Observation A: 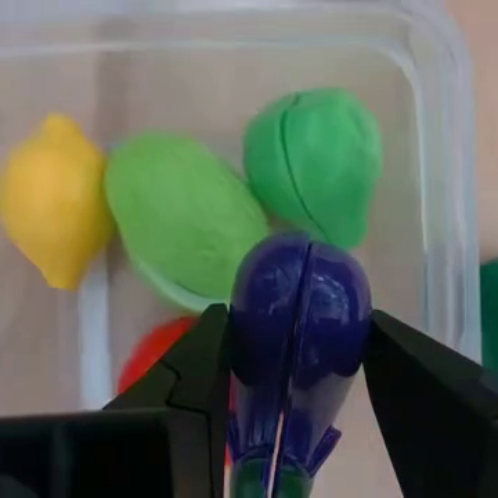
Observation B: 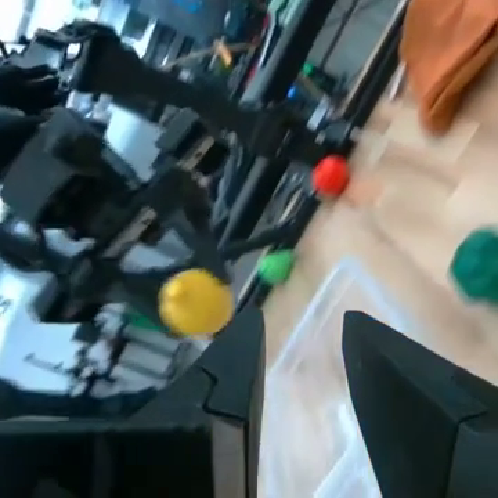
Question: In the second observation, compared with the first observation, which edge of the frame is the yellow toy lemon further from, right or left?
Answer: left

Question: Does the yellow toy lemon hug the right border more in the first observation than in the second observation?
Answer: no

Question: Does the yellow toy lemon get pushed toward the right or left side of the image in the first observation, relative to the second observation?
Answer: left

